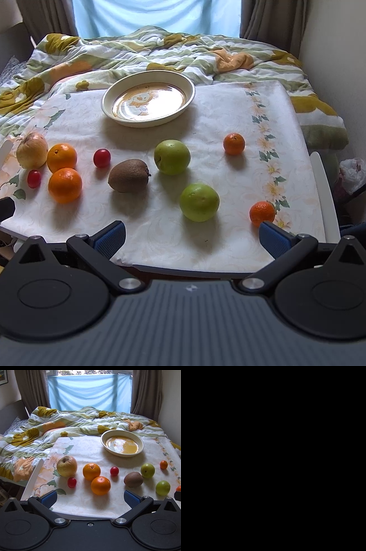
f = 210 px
range to the plastic bag at column 355, row 174: 61.2 cm.
range to pixel column 317, row 113: 53.7 cm.
pixel column 316, row 248 z-depth: 7.5 cm.
pixel column 255, row 243 range from camera: 26.5 cm.
depth of pixel column 363, row 205: 61.7 cm.
sensor-to-pixel column 271, row 163 distance: 33.4 cm.
